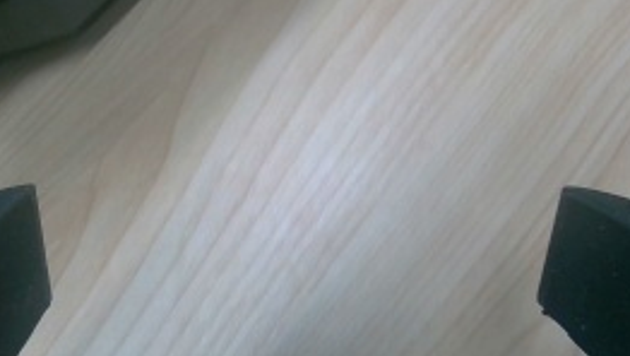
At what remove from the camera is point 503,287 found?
137mm

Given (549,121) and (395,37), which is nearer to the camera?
(549,121)

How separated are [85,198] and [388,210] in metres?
0.10

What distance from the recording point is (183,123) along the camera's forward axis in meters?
0.18

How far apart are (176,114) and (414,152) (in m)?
0.08

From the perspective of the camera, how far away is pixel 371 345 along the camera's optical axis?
13.5 centimetres

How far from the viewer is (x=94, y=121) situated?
0.629ft

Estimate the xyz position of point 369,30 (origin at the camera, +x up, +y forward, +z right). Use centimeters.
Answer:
(5.1, 18.5, 1.8)

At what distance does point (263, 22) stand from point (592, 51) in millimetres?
107

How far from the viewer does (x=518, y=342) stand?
0.427 ft

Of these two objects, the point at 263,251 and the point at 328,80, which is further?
the point at 328,80

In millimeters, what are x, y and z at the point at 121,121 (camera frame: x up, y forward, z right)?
(21, 188, -73)

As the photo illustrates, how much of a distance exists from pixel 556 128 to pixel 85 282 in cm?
14.8

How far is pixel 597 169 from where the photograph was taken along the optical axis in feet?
0.49

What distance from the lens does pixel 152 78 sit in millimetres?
195

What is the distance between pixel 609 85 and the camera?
15.9 cm

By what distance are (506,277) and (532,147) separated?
39 mm

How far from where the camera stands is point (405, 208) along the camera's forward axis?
0.15 meters

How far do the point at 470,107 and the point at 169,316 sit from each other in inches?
4.29

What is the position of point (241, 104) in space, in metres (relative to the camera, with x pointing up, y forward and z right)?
(0.025, 0.180, -0.026)

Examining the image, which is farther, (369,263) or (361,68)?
(361,68)
